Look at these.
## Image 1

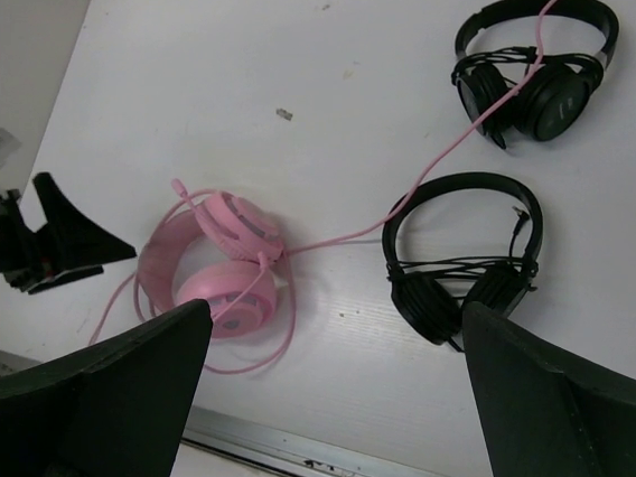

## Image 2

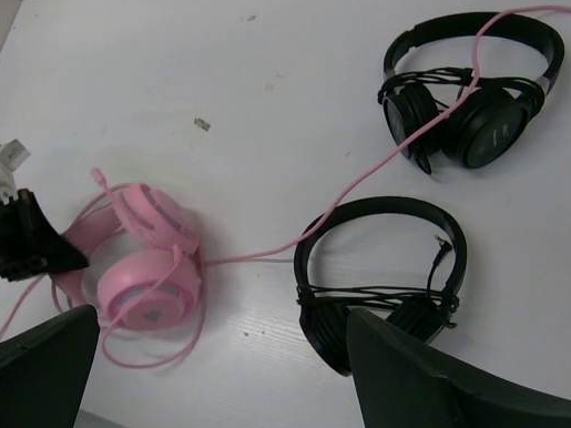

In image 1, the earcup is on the right.
